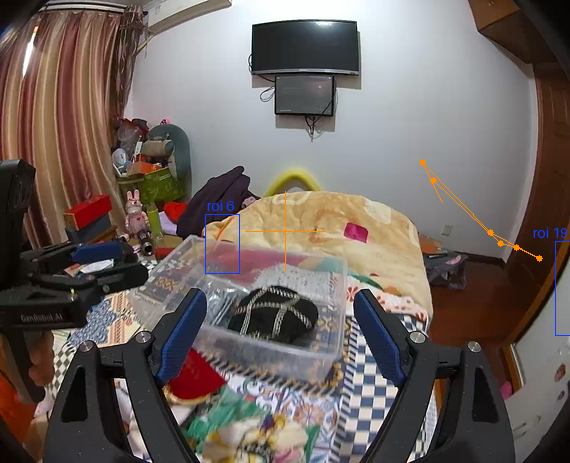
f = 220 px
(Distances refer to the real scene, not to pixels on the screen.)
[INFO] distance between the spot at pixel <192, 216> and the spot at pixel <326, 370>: 0.854 m
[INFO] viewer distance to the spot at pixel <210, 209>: 0.895 m
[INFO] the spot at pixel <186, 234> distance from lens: 0.902 m
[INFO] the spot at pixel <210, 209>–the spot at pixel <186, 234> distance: 0.154 m
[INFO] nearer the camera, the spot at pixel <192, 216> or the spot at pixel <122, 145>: the spot at pixel <192, 216>
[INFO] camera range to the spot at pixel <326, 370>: 0.188 m
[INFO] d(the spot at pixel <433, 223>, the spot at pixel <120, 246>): 1.872 m
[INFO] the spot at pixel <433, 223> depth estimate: 1.433 m
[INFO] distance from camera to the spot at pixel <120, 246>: 0.190 m
